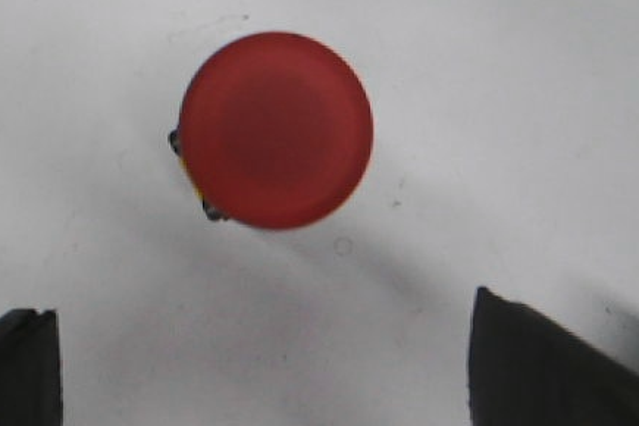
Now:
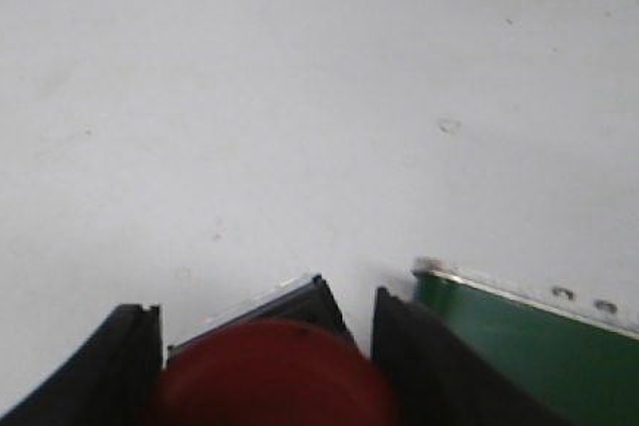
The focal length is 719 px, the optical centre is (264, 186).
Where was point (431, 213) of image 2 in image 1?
out of view
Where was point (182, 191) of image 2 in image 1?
hidden
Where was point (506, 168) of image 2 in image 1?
out of view
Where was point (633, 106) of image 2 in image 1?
out of view
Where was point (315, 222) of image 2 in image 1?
[528, 209]
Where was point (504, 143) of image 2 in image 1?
out of view
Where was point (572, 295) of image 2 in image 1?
out of view
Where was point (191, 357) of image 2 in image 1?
on the gripper
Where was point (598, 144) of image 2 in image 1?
out of view
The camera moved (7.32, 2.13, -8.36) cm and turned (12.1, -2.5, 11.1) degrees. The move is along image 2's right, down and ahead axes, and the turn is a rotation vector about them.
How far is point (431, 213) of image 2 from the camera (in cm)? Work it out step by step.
Match in image 1: out of view, so can't triangulate
Depth ≈ 29.7 cm
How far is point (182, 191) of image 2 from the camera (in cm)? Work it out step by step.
Match in image 1: hidden, so can't triangulate
Depth ≈ 29.8 cm
